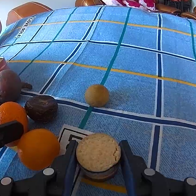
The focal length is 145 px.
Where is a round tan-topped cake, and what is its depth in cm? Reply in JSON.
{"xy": [98, 153], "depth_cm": 10.0}
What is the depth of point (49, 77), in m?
0.213
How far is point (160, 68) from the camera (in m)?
0.208
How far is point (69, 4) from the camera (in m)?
1.996
